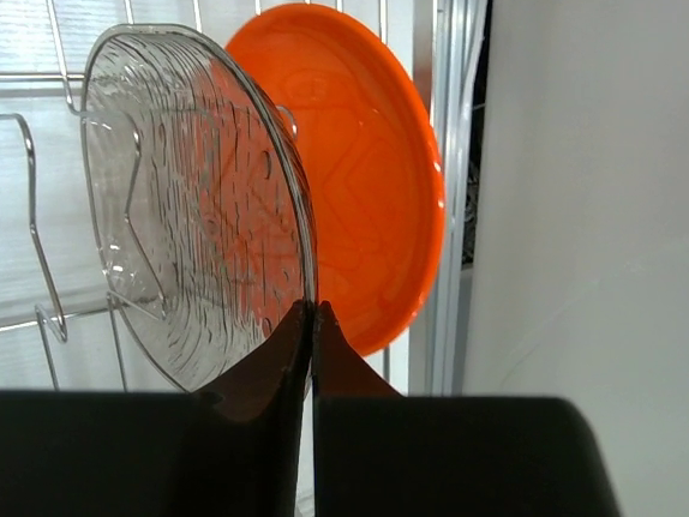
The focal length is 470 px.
Question: Length of the straight line joining the orange plate at [367, 169] and the white side wall at [595, 181]?
Answer: 217 mm.

Question: Please compare the white side wall at [595, 181] and the orange plate at [367, 169] and say which is nearer to the camera.
Answer: The orange plate.

Question: What distance is the spot at pixel [541, 2] from the camera at?
Answer: 342 mm.

Question: Can you estimate how far the spot at pixel [573, 46] is from the spot at pixel [347, 142]?
Answer: 231 mm.

Question: Say how far the spot at pixel [213, 320] is from the spot at pixel [541, 2].
Answer: 325 mm.

Question: Please identify which of the spot at pixel [347, 142] and the spot at pixel [573, 46] is nearest the camera.
Answer: The spot at pixel [347, 142].

Question: For the spot at pixel [687, 346] and the spot at pixel [298, 110], which is farther from the camera?
Answer: The spot at pixel [687, 346].

